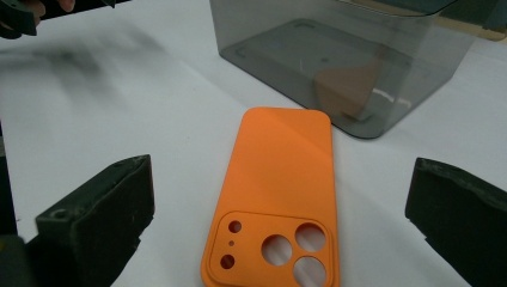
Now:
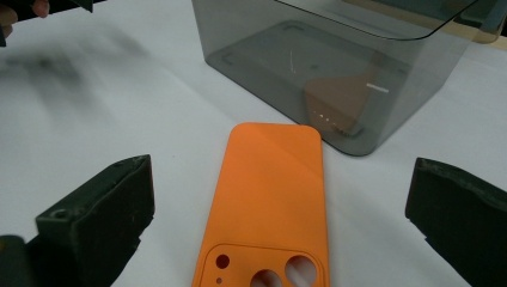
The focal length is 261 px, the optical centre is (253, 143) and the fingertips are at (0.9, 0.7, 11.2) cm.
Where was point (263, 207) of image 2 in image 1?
[274, 180]
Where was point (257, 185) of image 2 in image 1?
[269, 161]
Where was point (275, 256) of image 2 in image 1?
[285, 223]
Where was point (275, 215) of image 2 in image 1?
[286, 188]
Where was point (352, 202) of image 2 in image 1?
[360, 180]
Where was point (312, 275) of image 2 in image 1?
[321, 242]
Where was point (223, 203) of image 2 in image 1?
[235, 176]
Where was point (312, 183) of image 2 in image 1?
[322, 161]
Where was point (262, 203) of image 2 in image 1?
[273, 177]
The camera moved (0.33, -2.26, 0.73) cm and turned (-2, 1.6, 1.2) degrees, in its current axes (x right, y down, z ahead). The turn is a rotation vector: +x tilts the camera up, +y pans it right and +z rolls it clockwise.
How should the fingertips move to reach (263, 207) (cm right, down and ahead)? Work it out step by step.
Match in image 1: (274, 180)
Lens distortion: small
Corrected for the turn = (274, 180) rotated by (2, -1.6, -1.2) degrees = (267, 170)
Shift in y = 170 - 207 = -37 px
Pixels from centre = 170 - 143 = 27 px
Depth = (focal length * move down - pixels from centre * move ahead) / shift = (261 * (-2.26) - 27 * 0.73) / (-37) = (-589.86 - 19.71) / (-37) = -609.57 / (-37) = 16.5 cm
Right of the camera = (x - centre x) * depth / focal length = (263 - 253) * 16.5 / 261 = 0.6 cm
Down from the camera = (y - centre y) * depth / focal length = (207 - 143) * 16.5 / 261 = 4.0 cm
Offset = (right, down, depth) - fingertips = (0.6, 4.0, 16.5) - (0.9, 0.7, 11.2) = (-0.3, 3.3, 5.3) cm
Between the fingers? no
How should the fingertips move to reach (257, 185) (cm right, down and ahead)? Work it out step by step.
Match in image 1: (269, 161)
Lens distortion: small
Corrected for the turn = (269, 161) rotated by (2, -1.6, -1.2) degrees = (262, 152)
Shift in y = 152 - 185 = -33 px
Pixels from centre = 152 - 143 = 9 px
Depth = (focal length * move down - pixels from centre * move ahead) / shift = (261 * (-2.26) - 9 * 0.73) / (-33) = (-589.86 - 6.57) / (-33) = -596.43 / (-33) = 18.1 cm
Right of the camera = (x - centre x) * depth / focal length = (257 - 253) * 18.1 / 261 = 0.3 cm
Down from the camera = (y - centre y) * depth / focal length = (185 - 143) * 18.1 / 261 = 2.9 cm
Offset = (right, down, depth) - fingertips = (0.3, 2.9, 18.1) - (0.9, 0.7, 11.2) = (-0.6, 2.2, 6.9) cm
Between the fingers? no
